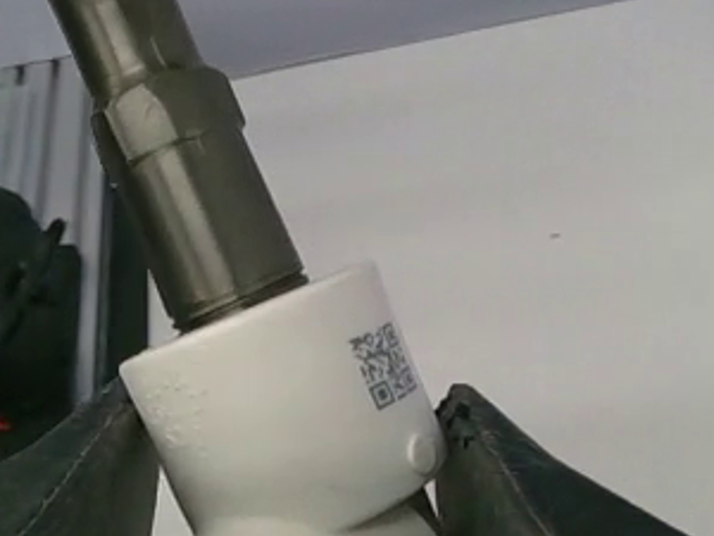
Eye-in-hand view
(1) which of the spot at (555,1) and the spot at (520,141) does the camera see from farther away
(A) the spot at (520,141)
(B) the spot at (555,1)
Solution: (B)
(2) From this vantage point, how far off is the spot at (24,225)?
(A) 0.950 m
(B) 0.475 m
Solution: (B)
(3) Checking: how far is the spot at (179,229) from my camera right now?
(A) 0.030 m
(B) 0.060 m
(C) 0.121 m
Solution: (C)
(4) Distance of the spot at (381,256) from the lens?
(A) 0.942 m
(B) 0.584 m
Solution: (B)
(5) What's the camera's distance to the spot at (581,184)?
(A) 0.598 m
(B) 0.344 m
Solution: (A)
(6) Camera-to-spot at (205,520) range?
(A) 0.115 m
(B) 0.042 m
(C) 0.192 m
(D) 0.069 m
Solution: (A)
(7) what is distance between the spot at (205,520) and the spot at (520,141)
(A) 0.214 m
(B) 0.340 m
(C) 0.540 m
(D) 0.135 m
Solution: (C)
